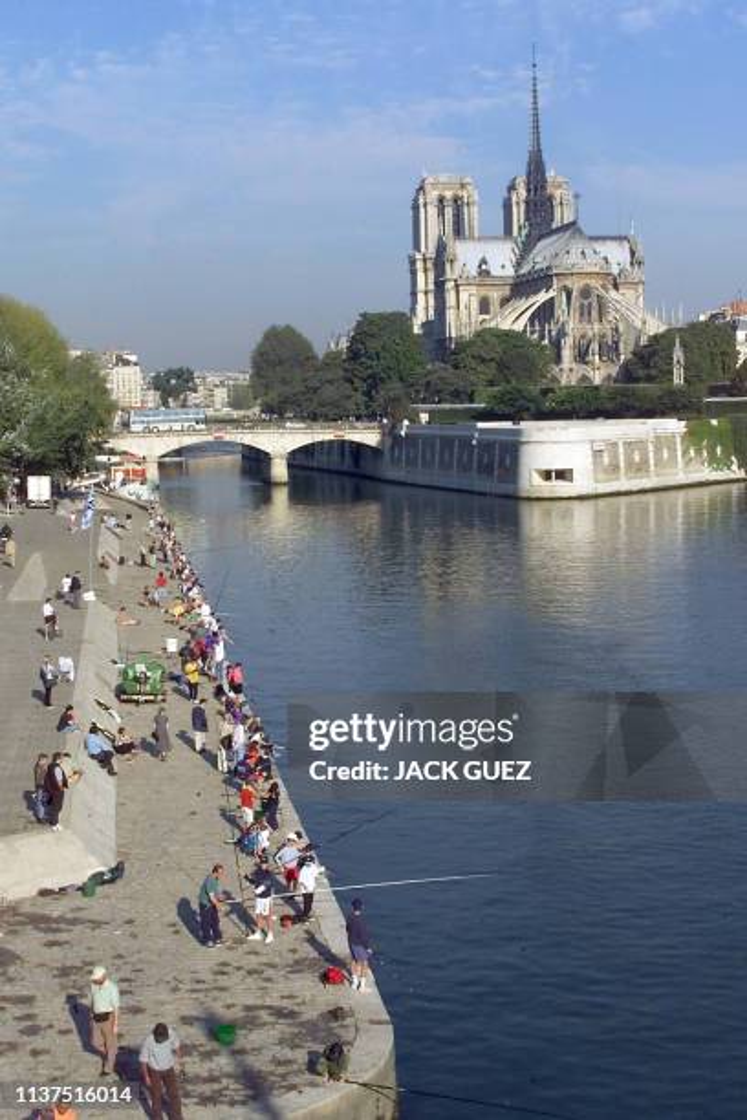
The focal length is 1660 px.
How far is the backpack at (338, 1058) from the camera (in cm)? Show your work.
Edge pixels: (336, 1039), (336, 1082)
True size ~ 37.2 cm
Size in pixels = 1082 - 1039 = 43 px
Distance = focal length * true size / size in pixels = 1660 * 37.2 / 43 = 1436.1 cm
